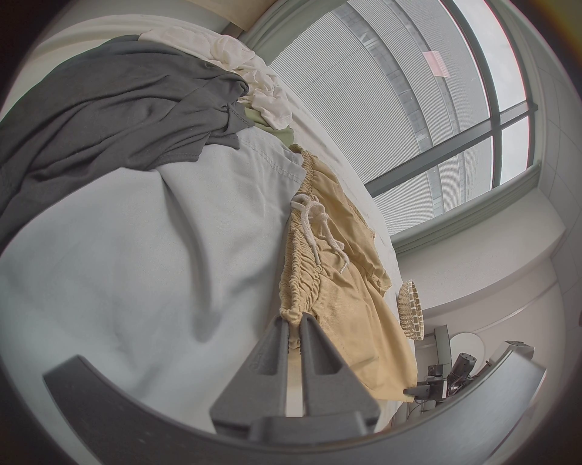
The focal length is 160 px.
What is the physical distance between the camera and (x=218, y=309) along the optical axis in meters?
0.087

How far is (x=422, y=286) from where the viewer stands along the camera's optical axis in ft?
4.689

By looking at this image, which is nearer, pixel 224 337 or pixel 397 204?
pixel 224 337

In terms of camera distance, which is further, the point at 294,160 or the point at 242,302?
the point at 294,160

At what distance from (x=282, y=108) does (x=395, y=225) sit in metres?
1.945

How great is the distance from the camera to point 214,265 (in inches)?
3.37

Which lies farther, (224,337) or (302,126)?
(302,126)

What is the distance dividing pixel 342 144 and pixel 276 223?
49.80 inches

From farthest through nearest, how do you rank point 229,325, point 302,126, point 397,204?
point 397,204
point 302,126
point 229,325

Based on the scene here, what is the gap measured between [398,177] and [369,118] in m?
0.576

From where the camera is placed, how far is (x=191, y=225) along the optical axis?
0.079 metres

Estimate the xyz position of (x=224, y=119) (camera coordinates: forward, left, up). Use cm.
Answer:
(12.5, 6.4, 11.1)

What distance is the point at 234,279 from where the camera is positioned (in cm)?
10.0

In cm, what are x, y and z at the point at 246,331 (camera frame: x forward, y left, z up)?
(9.9, 3.1, -7.1)

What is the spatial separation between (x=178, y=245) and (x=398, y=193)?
1.765 meters

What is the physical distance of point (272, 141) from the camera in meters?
0.197

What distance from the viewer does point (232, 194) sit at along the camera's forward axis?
0.117m

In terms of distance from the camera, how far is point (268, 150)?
17.7 centimetres

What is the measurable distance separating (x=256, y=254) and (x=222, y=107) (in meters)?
0.162

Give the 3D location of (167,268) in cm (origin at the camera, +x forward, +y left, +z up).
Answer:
(6.6, 6.2, -1.8)

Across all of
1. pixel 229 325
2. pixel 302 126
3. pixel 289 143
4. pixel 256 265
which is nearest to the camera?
pixel 229 325

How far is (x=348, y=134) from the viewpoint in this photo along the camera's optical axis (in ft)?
3.474

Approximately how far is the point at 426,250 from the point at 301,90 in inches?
83.93
